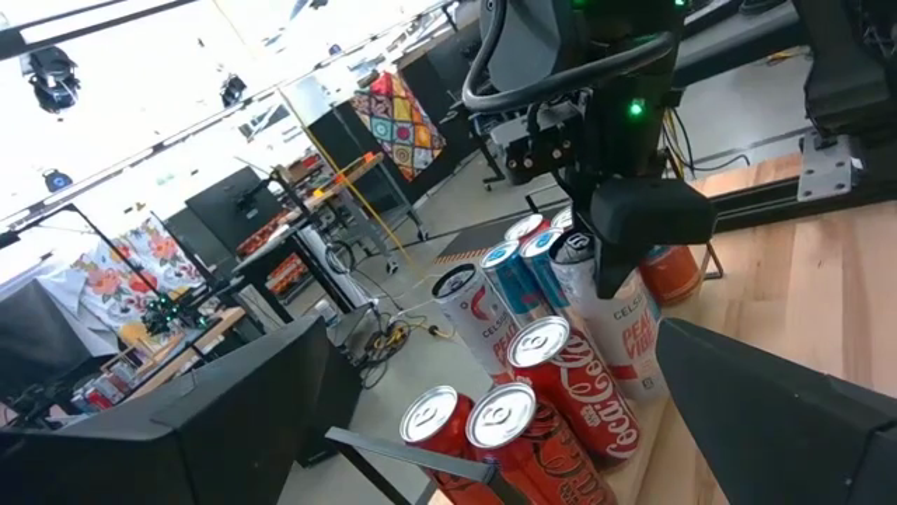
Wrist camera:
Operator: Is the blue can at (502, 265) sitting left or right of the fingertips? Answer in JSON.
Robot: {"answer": "right"}
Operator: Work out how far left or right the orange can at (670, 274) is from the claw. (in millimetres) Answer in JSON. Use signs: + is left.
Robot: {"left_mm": -215}
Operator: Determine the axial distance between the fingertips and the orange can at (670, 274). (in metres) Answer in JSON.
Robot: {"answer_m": 0.338}
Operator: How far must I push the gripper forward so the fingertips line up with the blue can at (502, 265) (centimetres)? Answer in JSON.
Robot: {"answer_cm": 36.9}
